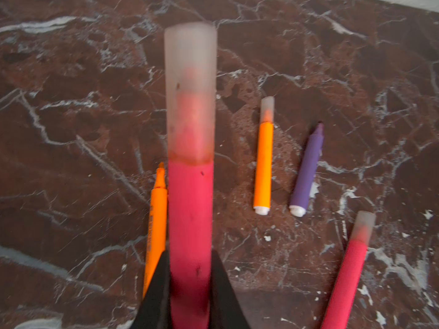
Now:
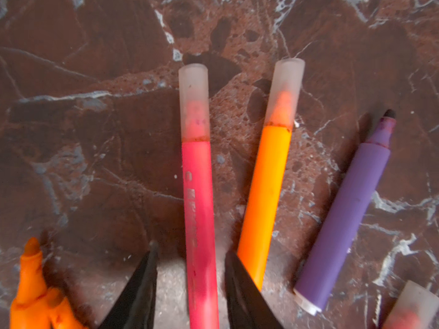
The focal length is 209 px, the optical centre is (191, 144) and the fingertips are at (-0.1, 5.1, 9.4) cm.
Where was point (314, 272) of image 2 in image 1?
[297, 193]
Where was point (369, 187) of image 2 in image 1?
[316, 150]
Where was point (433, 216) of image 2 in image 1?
[363, 178]
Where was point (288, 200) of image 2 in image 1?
[277, 161]
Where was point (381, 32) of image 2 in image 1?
[309, 90]
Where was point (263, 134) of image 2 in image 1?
[260, 127]
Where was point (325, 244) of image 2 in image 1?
[300, 181]
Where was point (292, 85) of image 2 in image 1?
[270, 106]
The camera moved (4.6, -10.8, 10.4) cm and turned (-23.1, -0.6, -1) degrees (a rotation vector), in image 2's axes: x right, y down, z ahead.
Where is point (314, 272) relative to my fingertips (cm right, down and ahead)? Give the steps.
Same point in image 1: (297, 193)
Lens distortion: small
Corrected for the turn = (297, 193) rotated by (23.1, 0.6, 1) degrees = (298, 109)
Disparity in y = 109 − 272 = -163 px
Pixels from centre = 109 − 144 = -35 px
Depth = (focal length × move down − pixels from centre × move ahead) / disparity = (209 × (-10.8) − (-35) × 10.4) / (-163) = (-2257.2 − (-364)) / (-163) = -1893.2 / (-163) = 11.6 cm
Right of the camera ≈ 6.8 cm
Down from the camera ≈ 6.6 cm
Offset = (right, down, depth) − fingertips = (6.8, 6.6, 11.6) − (-0.1, 5.1, 9.4) = (6.9, 1.5, 2.2) cm
If I closed now, would that point be between the fingertips? no
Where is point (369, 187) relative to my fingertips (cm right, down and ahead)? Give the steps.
Same point in image 1: (316, 150)
Lens distortion: small
Corrected for the turn = (316, 150) rotated by (23.1, 0.6, 1) degrees = (329, 64)
Disparity in y = 64 − 187 = -123 px
Pixels from centre = 64 − 144 = -80 px
Depth = (focal length × move down − pixels from centre × move ahead) / disparity = (209 × (-10.8) − (-80) × 10.4) / (-123) = (-2257.2 − (-832)) / (-123) = -1425.2 / (-123) = 11.6 cm
Right of the camera ≈ 9.9 cm
Down from the camera ≈ 2.2 cm
Offset = (right, down, depth) − fingertips = (9.9, 2.2, 11.6) − (-0.1, 5.1, 9.4) = (10.0, -2.9, 2.2) cm
If I closed now, would that point be between the fingertips? no
